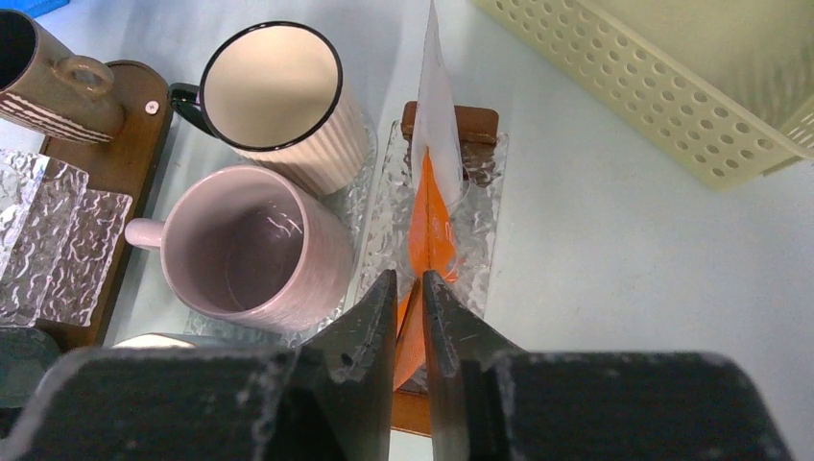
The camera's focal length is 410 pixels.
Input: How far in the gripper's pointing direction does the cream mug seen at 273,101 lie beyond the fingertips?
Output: ~0.172 m
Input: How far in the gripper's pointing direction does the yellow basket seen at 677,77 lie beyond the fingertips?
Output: ~0.148 m
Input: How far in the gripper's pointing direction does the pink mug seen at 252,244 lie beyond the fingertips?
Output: ~0.103 m
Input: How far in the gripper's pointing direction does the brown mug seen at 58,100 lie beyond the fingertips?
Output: ~0.157 m
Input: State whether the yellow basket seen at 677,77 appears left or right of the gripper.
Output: right
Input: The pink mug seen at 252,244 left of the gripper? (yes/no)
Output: yes
